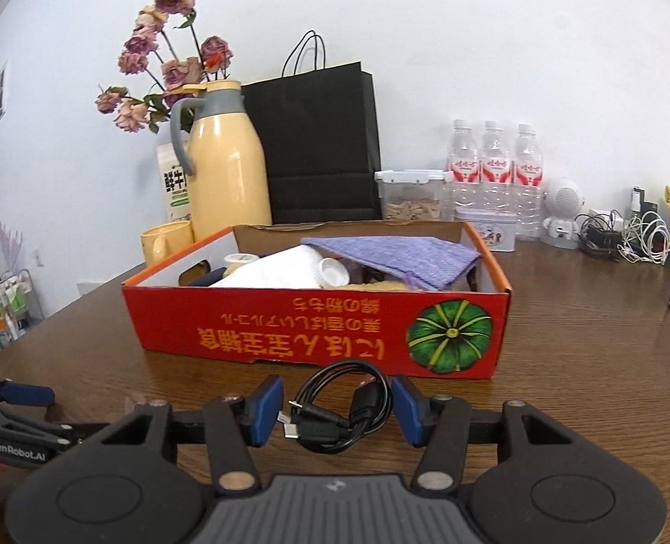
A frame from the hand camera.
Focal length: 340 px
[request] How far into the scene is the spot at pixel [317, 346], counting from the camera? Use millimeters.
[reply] 240
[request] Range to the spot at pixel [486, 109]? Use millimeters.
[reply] 555
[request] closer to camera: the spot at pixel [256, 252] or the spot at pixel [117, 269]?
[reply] spot at pixel [256, 252]
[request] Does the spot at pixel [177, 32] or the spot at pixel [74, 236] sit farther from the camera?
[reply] spot at pixel [74, 236]
